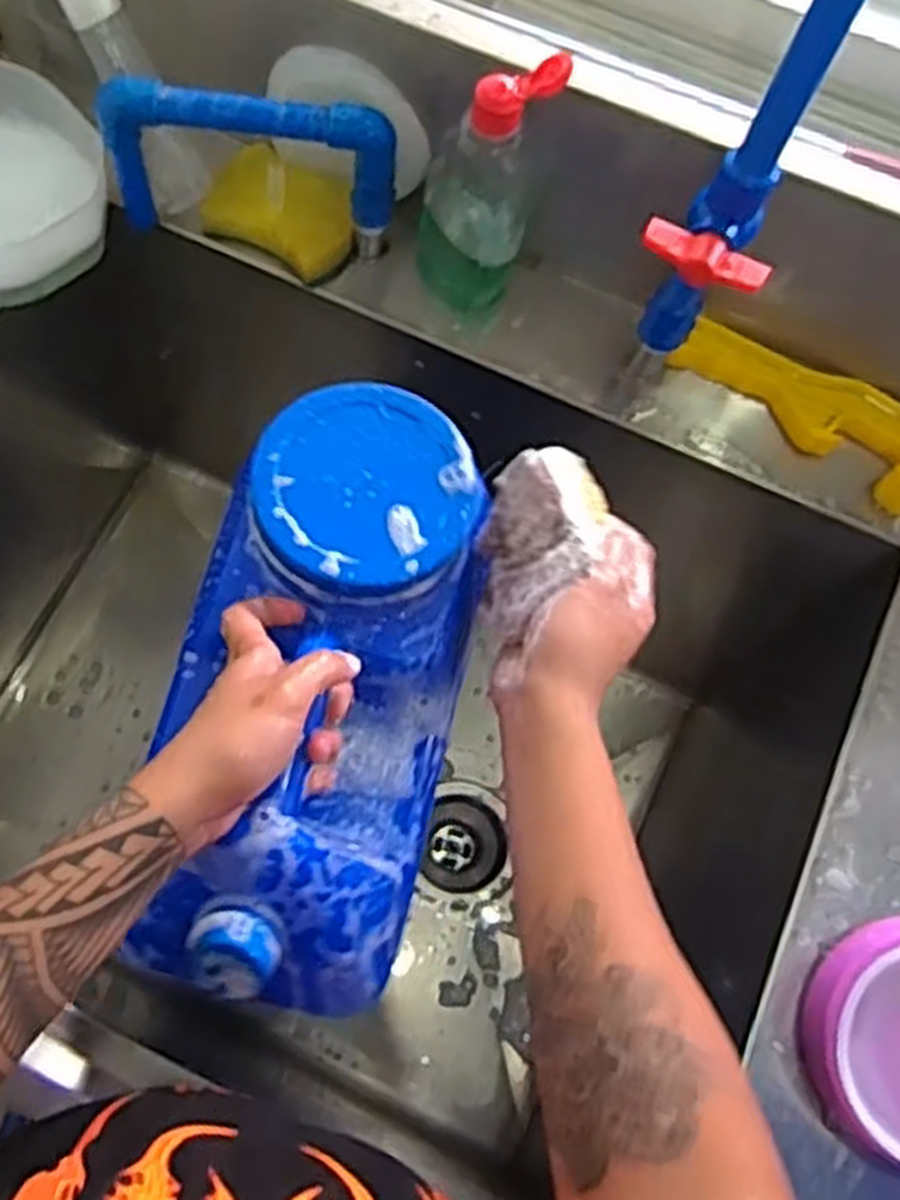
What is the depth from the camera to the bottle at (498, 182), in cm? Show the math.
Opposite edges: (545, 58), (469, 314)
Actual span across the view ≈ 16.6 cm
Apparent span = sqrt((545 - 469)^2 + (314 - 58)^2) = 267 px
Focal length ≈ 1020 px
Distance from the camera = focal length * actual span / apparent span = 1020 * 16.6 / 267 = 63.4 cm
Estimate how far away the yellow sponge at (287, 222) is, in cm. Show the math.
Opposite edges: (211, 181), (355, 252)
Actual span across the view ≈ 11.1 cm
Apparent span = sqrt((355 - 211)^2 + (252 - 181)^2) = 161 px
Distance from the camera = focal length * actual span / apparent span = 1020 * 11.1 / 161 = 70.3 cm
